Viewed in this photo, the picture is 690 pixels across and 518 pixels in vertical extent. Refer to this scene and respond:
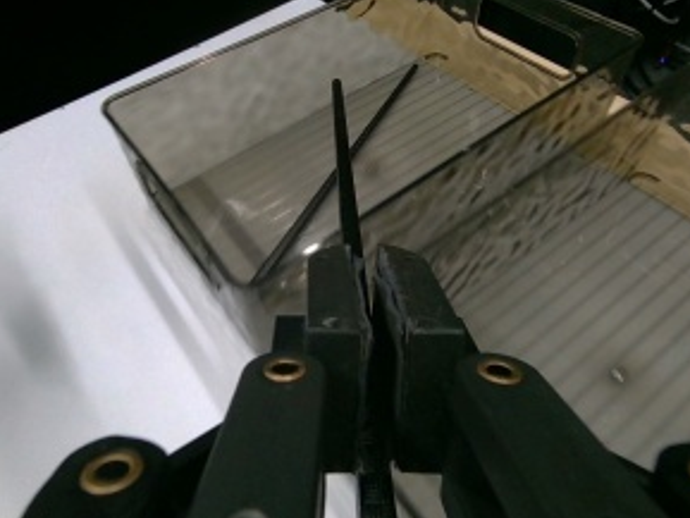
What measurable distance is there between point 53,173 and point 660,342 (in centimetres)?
38.6

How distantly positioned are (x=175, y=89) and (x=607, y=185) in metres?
0.259

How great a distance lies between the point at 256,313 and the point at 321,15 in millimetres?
212

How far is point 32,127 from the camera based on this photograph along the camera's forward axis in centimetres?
38.7

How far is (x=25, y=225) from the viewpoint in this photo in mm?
328

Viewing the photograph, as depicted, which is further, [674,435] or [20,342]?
[20,342]

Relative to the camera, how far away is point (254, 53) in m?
0.314

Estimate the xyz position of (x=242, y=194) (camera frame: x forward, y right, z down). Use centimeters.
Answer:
(33.3, -6.7, -4.2)

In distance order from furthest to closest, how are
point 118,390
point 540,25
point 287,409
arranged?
point 540,25 > point 118,390 > point 287,409

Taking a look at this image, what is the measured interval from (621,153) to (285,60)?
0.677 feet

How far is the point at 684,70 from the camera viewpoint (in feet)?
0.892

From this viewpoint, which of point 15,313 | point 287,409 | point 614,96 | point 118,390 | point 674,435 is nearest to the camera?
point 287,409

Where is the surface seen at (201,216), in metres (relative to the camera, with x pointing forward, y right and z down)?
(0.323, -0.091, -0.027)

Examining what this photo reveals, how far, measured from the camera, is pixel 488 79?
15.17 inches

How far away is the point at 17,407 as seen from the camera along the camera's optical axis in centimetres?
25.4

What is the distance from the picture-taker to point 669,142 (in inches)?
11.90

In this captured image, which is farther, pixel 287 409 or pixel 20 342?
pixel 20 342

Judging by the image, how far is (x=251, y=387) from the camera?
65 mm

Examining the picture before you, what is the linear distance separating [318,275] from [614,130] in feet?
0.751

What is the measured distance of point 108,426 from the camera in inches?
9.72

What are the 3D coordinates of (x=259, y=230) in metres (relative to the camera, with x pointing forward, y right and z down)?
(0.314, -0.053, -0.018)

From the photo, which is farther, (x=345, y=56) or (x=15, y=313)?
(x=345, y=56)
